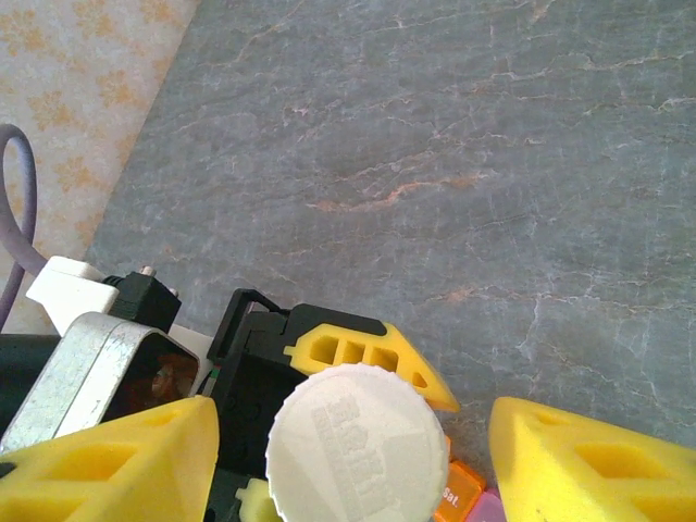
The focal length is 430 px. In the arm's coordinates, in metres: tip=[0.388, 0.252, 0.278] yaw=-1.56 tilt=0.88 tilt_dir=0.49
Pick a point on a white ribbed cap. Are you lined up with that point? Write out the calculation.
White ribbed cap: at (356, 454)
Going straight down, the gripper lands at: (361, 416)
Offset right in the picture ≈ 0.000 m
Offset up in the picture ≈ -0.008 m
Picture right, in the arm's axes = (cos(yaw), sin(yaw)) = (cos(-1.56), sin(-1.56)) = (0.011, -1.000)
Picture up, in the arm's axes = (-sin(yaw), cos(yaw)) = (1.000, 0.011)
Move = offset right * picture right + offset up * picture up = 0.000 * (0.011, -1.000) + (-0.008) * (1.000, 0.011) = (-0.008, 0.000) m
Target = tip + move = (0.388, 0.252) + (-0.008, 0.000) = (0.380, 0.252) m
Distance to move = sqrt((-0.008)^2 + 0.000^2) = 0.008 m
Lined up (within 0.02 m)? 0.008 < 0.02, so yes
